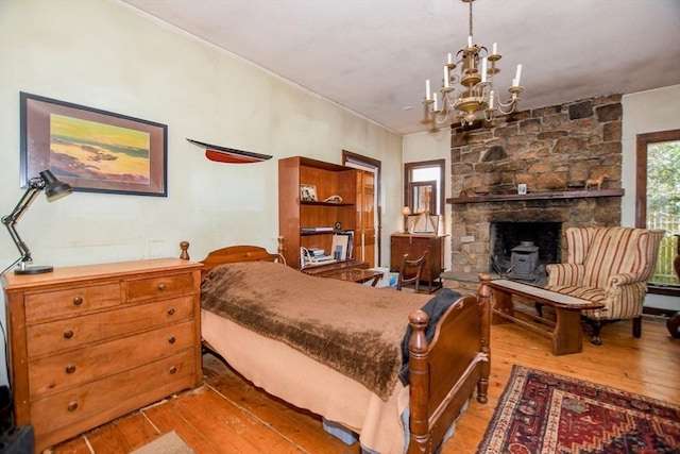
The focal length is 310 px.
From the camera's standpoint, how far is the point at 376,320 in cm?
163

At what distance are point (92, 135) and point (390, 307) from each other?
2.27 meters

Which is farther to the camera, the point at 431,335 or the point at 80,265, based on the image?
the point at 80,265

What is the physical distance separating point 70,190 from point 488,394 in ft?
9.81

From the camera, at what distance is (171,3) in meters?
2.22

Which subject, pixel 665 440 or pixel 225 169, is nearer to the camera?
pixel 665 440

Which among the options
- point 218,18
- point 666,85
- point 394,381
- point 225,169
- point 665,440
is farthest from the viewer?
point 666,85

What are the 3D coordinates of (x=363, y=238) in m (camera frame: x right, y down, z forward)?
(0.31, 0.15, 3.97)

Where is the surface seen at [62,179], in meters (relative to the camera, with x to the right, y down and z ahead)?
(-1.76, -0.30, 1.96)

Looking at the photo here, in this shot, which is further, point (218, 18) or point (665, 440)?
point (218, 18)

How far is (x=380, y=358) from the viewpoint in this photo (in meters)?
1.36

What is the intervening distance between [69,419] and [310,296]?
1448 mm

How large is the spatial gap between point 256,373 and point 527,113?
16.4 feet

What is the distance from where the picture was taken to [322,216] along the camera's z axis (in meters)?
3.85

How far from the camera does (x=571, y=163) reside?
14.2ft

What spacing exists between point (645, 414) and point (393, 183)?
4253mm

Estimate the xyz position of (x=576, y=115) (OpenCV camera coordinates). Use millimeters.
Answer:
(3249, -1533, 4254)

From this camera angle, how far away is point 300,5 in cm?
226

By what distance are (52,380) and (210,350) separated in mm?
1001

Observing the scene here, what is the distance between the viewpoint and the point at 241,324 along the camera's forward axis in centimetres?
200

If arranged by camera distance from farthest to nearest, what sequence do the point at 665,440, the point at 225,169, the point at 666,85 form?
the point at 666,85, the point at 225,169, the point at 665,440

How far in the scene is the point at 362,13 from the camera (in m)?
2.35

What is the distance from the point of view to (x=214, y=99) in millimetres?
2750
